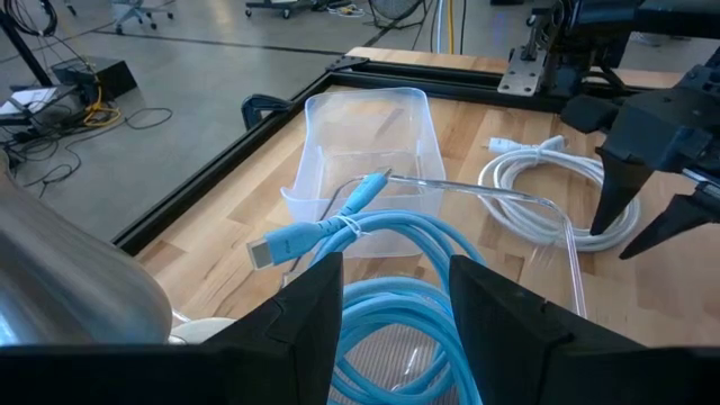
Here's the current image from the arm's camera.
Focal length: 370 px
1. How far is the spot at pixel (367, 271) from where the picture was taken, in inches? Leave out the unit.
13.2
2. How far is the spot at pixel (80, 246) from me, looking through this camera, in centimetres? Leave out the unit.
14.0
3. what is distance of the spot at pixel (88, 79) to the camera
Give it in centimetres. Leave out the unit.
274.0
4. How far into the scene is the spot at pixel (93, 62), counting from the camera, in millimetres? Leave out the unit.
2891
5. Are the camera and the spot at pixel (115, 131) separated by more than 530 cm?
no
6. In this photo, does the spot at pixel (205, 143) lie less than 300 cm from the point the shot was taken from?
yes
